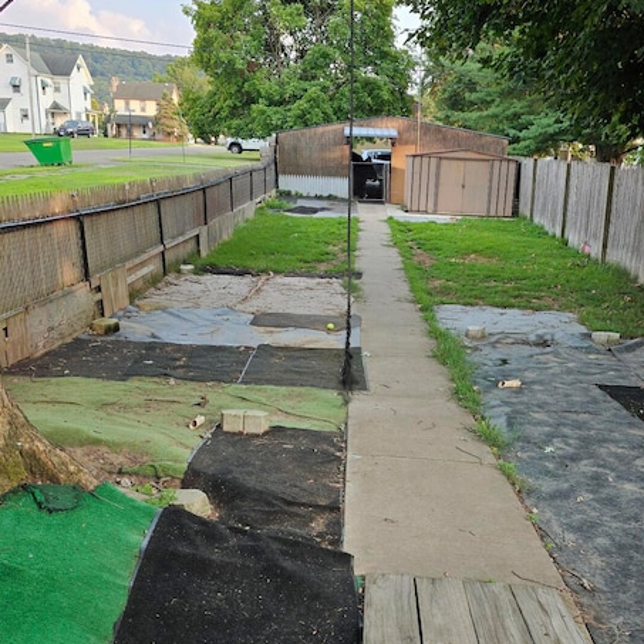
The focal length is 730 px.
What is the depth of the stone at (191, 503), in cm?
405.1
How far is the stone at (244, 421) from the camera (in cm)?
544.5
